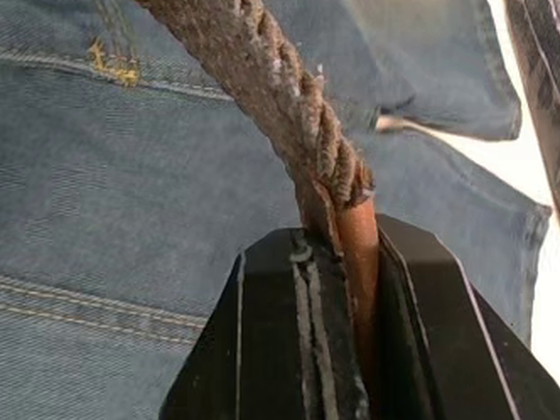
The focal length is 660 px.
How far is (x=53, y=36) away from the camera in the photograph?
0.209m

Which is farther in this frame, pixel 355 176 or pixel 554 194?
pixel 554 194

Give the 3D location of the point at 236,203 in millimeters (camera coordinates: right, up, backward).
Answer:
(-16, 3, -252)

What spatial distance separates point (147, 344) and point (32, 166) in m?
0.069

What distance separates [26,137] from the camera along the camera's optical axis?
201 millimetres

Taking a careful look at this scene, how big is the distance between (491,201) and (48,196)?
0.900ft

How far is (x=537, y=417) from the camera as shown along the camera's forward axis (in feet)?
0.202

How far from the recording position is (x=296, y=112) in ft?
0.271

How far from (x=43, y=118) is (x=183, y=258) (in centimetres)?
6.6

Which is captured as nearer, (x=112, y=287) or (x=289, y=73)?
(x=289, y=73)

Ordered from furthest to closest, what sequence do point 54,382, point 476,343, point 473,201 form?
1. point 473,201
2. point 54,382
3. point 476,343

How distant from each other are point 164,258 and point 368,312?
0.159 metres

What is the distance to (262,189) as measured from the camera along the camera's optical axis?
26.0cm

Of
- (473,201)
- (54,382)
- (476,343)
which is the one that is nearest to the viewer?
(476,343)

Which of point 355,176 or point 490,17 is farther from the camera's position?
point 490,17

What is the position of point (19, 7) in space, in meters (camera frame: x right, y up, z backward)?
(-0.081, 0.063, -0.203)

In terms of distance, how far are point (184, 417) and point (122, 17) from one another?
189 millimetres

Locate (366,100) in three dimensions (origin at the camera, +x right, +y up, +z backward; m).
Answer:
(0.041, 0.053, -0.313)

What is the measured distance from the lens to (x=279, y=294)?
0.072m

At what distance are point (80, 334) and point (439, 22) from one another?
27.9cm

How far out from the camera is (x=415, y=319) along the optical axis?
0.069 meters

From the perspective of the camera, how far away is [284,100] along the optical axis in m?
0.083

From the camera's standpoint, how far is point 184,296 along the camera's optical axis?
0.232m
